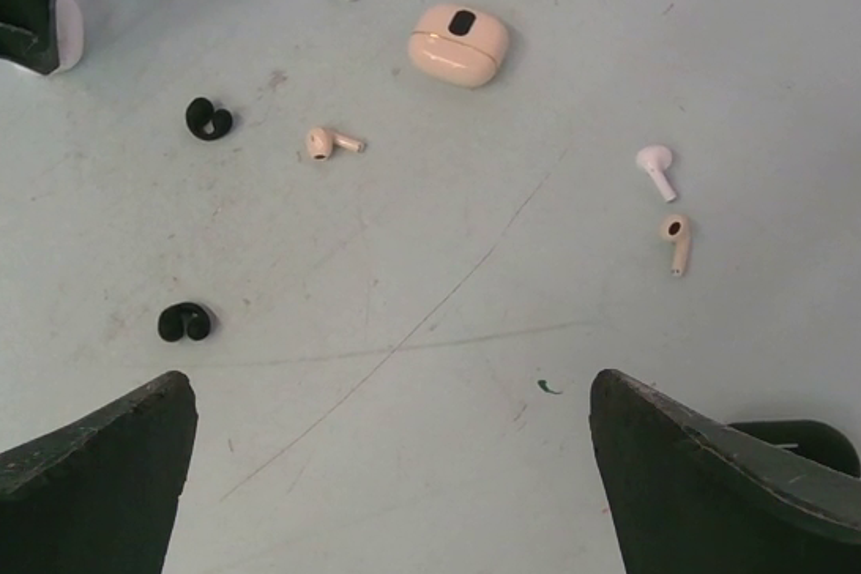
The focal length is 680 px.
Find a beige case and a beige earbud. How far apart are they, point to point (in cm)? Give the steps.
Beige case: pixel (458, 41), depth ≈ 37.6 cm
Beige earbud: pixel (677, 232), depth ≈ 34.9 cm
Gap across the image ≈ 15.5 cm
Depth gap = 37.6 - 34.9 = 2.7 cm
Straight-line distance = √(gap across the image² + depth gap²) = √(15.5² + 2.7²) = 15.7 cm
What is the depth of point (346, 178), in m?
0.38
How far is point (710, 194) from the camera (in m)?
0.36
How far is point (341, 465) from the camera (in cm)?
33.3
